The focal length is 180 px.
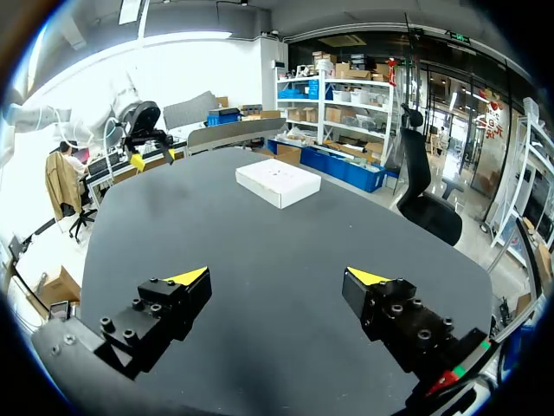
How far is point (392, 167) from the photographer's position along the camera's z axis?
209.9 cm

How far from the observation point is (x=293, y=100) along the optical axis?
9.703ft

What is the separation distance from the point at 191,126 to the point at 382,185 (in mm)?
2830

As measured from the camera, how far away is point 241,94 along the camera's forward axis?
10.255 feet

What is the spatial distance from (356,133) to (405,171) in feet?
3.940

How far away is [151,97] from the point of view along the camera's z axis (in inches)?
82.84

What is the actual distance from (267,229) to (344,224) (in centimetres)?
15.4

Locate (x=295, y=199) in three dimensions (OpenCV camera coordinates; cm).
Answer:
(3.8, -2.0, 42.3)

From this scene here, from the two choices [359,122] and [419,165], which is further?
[359,122]

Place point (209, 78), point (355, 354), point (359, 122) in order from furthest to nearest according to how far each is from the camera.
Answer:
point (209, 78) → point (359, 122) → point (355, 354)

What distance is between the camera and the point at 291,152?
201.1 cm

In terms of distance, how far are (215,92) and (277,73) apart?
130.1cm

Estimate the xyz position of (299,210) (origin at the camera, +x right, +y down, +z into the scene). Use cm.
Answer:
(4.3, 0.4, 39.7)

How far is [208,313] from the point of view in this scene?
194 millimetres

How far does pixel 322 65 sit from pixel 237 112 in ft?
5.240

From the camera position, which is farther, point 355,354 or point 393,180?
point 393,180

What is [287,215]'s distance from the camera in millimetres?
382

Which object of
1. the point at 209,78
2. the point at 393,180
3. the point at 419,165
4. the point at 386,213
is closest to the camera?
the point at 386,213

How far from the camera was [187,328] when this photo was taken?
6.5 centimetres

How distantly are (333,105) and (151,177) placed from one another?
9.221 feet

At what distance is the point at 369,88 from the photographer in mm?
2138

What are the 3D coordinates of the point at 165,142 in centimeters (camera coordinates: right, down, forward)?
(-29.3, -17.0, 38.3)

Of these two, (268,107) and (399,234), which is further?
(268,107)
